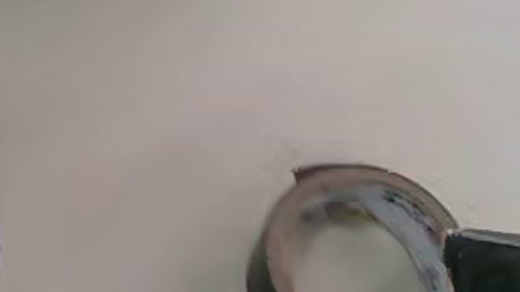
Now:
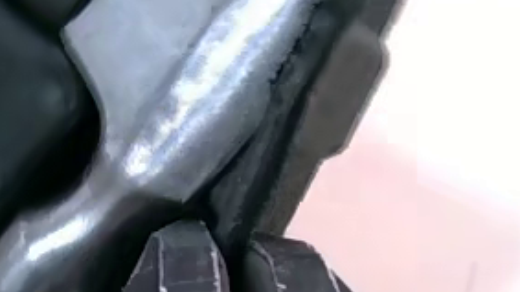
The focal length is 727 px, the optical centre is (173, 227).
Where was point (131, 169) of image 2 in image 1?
out of view
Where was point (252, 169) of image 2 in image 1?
out of view
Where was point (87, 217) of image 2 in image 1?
out of view
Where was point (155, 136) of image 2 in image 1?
out of view
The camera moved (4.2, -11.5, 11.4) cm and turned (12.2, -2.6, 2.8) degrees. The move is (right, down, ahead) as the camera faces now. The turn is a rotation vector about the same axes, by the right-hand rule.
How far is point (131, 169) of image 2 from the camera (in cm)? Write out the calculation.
In image 1: out of view, so can't triangulate
Estimated depth ≈ 10.3 cm
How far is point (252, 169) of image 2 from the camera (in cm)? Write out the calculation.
In image 1: out of view, so can't triangulate
Estimated depth ≈ 9.8 cm
